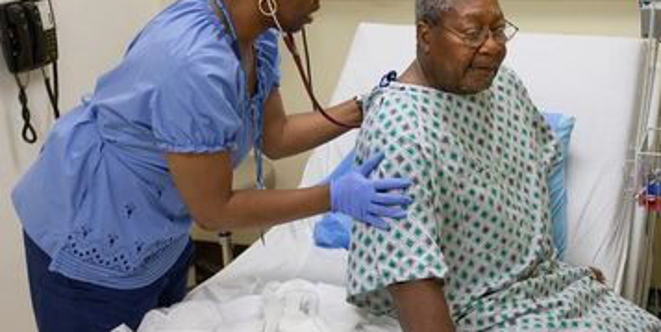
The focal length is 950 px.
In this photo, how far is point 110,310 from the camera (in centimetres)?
187

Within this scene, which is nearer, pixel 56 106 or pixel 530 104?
pixel 530 104

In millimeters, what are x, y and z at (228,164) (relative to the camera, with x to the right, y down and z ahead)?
(-172, -3, 1639)

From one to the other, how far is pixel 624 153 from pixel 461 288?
67cm

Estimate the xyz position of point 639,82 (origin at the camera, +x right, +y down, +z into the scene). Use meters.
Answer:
(0.73, -0.20, 2.19)

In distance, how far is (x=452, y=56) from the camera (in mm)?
1650

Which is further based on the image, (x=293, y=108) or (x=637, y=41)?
(x=293, y=108)

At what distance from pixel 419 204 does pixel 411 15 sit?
4.39 feet

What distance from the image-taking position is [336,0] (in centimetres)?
291

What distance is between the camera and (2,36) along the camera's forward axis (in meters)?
2.59

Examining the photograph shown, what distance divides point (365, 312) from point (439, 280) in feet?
0.85

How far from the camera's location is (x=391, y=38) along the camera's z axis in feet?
8.24

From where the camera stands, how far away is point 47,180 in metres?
1.85

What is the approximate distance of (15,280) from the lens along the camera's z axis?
2760mm

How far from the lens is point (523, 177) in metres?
1.80

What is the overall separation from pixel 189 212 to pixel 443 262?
0.48 meters

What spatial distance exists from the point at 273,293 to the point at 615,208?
30.4 inches

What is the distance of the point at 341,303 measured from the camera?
1.86m

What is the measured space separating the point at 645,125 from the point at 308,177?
2.77 ft

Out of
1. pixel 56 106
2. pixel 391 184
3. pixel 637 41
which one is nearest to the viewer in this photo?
pixel 391 184

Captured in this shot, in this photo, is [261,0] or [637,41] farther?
[637,41]

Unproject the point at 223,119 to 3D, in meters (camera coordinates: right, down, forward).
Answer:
(-0.18, -0.08, 1.59)

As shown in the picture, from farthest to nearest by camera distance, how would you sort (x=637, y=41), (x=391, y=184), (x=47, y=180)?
(x=637, y=41) > (x=47, y=180) > (x=391, y=184)
